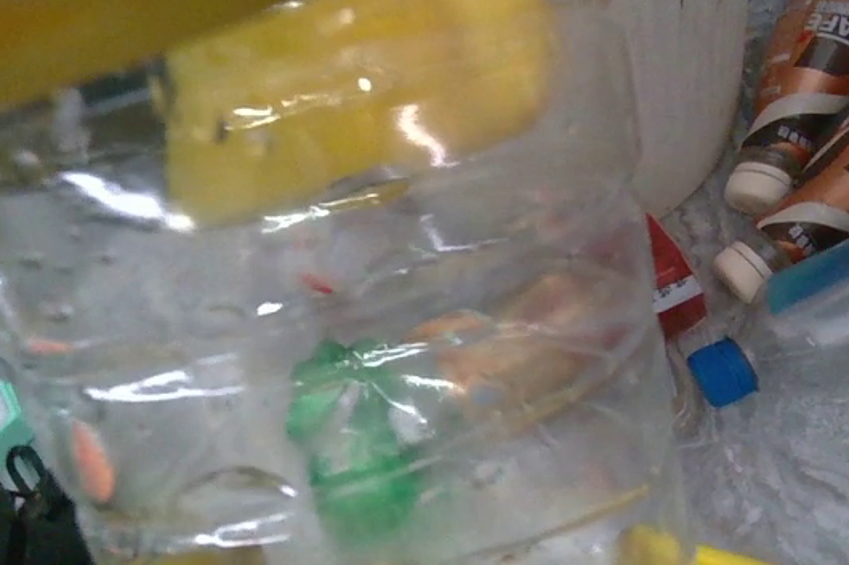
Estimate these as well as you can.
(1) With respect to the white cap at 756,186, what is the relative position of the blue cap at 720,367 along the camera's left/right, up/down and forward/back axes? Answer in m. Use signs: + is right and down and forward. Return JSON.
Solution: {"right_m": -0.038, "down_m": 0.097, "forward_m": -0.038}
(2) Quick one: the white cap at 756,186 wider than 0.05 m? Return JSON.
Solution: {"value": false}
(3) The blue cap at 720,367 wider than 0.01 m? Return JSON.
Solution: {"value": true}
